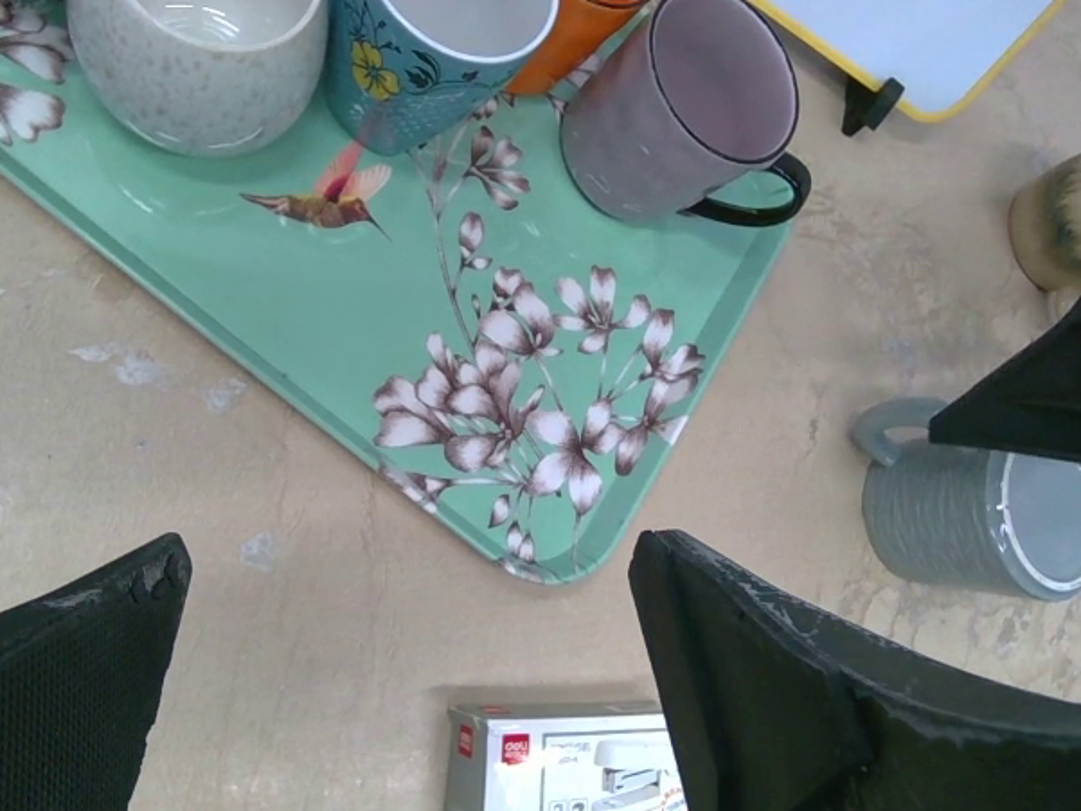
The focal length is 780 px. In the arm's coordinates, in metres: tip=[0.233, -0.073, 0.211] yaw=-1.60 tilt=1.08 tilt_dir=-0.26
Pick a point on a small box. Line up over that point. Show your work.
Small box: at (563, 768)
Going straight down, the gripper lands at: (261, 563)
Gap right in the image ~ 0.129 m
Gap up in the image ~ -0.087 m
Image right, in the arm's axes = (cos(yaw), sin(yaw)) = (cos(-1.60), sin(-1.60)) = (-0.029, -1.000)
Image up, in the arm's axes = (-sin(yaw), cos(yaw)) = (1.000, -0.029)
Move = gap right * image right + gap up * image up = 0.129 * (-0.029, -1.000) + (-0.087) * (1.000, -0.029) = (-0.091, -0.126) m
Goal = tip + move = (0.233, -0.073) + (-0.091, -0.126) = (0.142, -0.199) m
Distance to move = sqrt((-0.091)**2 + (-0.126)**2) = 0.155 m
Lined up to begin with (within 0.02 m)? 0.155 >= 0.02, so no
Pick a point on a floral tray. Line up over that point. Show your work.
Floral tray: at (490, 329)
Going straight down, the gripper lands at: (261, 563)
Gap right in the image ~ 0.104 m
Gap up in the image ~ 0.114 m
Image right, in the arm's axes = (cos(yaw), sin(yaw)) = (cos(-1.60), sin(-1.60)) = (-0.029, -1.000)
Image up, in the arm's axes = (-sin(yaw), cos(yaw)) = (1.000, -0.029)
Move = gap right * image right + gap up * image up = 0.104 * (-0.029, -1.000) + 0.114 * (1.000, -0.029) = (0.111, -0.107) m
Goal = tip + move = (0.233, -0.073) + (0.111, -0.107) = (0.344, -0.180) m
Distance to move = sqrt(0.111**2 + (-0.107)**2) = 0.154 m
Lined up to begin with (within 0.02 m)? 0.154 >= 0.02, so no
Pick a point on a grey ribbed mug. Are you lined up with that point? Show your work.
Grey ribbed mug: at (986, 518)
Going straight down, the gripper lands at: (261, 563)
Gap right in the image ~ 0.359 m
Gap up in the image ~ 0.025 m
Image right, in the arm's axes = (cos(yaw), sin(yaw)) = (cos(-1.60), sin(-1.60)) = (-0.029, -1.000)
Image up, in the arm's axes = (-sin(yaw), cos(yaw)) = (1.000, -0.029)
Move = gap right * image right + gap up * image up = 0.359 * (-0.029, -1.000) + 0.025 * (1.000, -0.029) = (0.015, -0.360) m
Goal = tip + move = (0.233, -0.073) + (0.015, -0.360) = (0.248, -0.433) m
Distance to move = sqrt(0.015**2 + (-0.360)**2) = 0.360 m
Lined up (within 0.02 m)? 0.360 >= 0.02, so no
